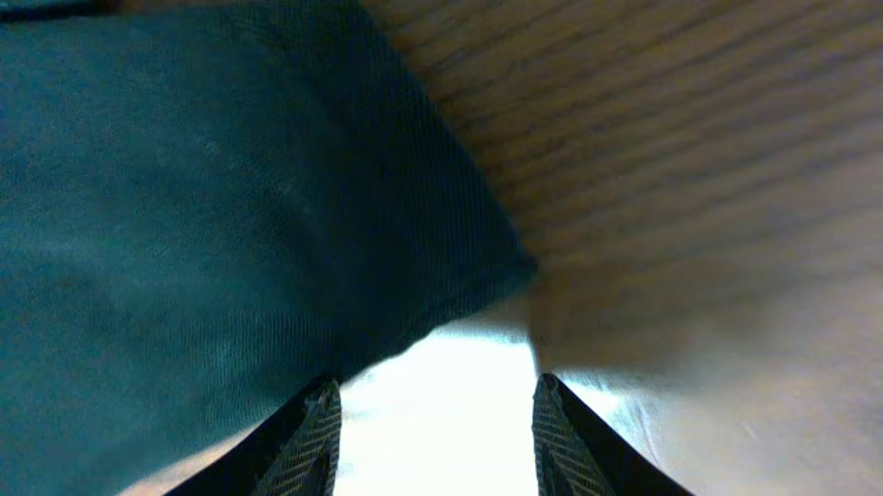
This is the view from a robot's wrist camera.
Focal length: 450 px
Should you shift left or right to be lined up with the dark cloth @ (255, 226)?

left

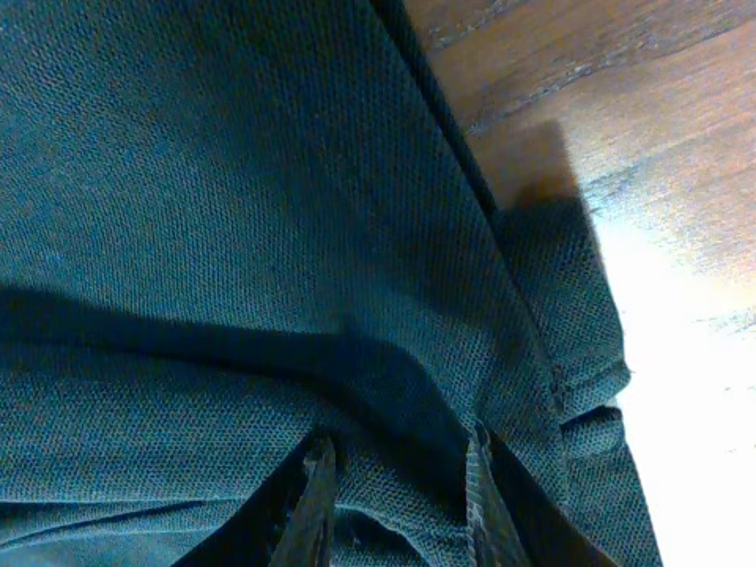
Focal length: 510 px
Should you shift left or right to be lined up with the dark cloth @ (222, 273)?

left

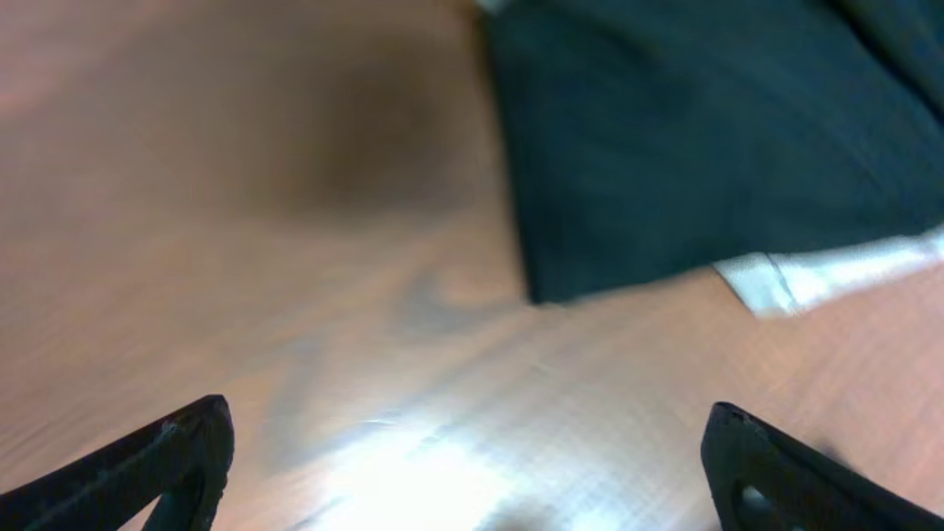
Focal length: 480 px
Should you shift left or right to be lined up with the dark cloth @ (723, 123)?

right

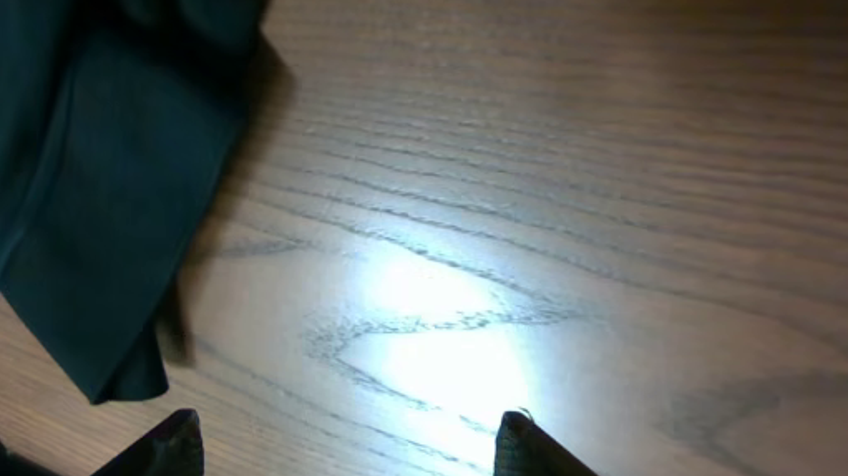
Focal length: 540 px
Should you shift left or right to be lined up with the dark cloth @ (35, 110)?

left

